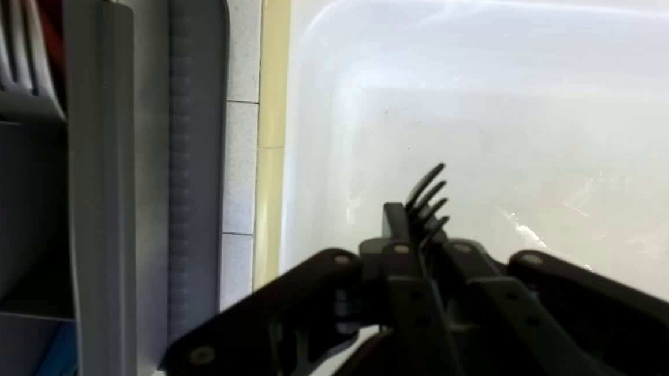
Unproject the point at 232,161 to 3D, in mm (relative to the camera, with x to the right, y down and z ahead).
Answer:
(-83, -21, 344)

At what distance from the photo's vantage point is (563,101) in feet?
1.640

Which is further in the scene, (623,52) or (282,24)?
(623,52)

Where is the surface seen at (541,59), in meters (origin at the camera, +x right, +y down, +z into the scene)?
(0.235, -0.146, 0.485)

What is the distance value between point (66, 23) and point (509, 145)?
46.7 cm

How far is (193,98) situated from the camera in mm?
287

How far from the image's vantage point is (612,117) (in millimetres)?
504

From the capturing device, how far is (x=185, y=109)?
289mm

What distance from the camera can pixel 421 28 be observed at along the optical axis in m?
0.473

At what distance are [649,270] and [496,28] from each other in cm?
36.3

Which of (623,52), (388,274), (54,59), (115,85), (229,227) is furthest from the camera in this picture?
(623,52)

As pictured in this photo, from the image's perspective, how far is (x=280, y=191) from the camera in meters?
0.364

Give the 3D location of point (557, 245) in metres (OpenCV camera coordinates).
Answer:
(0.280, 0.072, 0.538)

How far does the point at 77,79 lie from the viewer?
179 millimetres

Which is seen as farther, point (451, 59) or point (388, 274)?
point (451, 59)

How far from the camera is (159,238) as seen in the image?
27.9 centimetres

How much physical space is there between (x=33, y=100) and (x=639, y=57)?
0.570 metres

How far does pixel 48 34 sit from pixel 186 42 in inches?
4.57

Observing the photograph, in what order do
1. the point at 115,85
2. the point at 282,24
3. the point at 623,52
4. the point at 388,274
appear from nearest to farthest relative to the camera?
the point at 388,274 → the point at 115,85 → the point at 282,24 → the point at 623,52

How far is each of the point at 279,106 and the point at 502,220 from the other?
333 mm

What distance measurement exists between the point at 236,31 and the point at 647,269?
566 mm

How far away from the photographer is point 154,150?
263 millimetres

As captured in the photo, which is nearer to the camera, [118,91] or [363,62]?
[118,91]
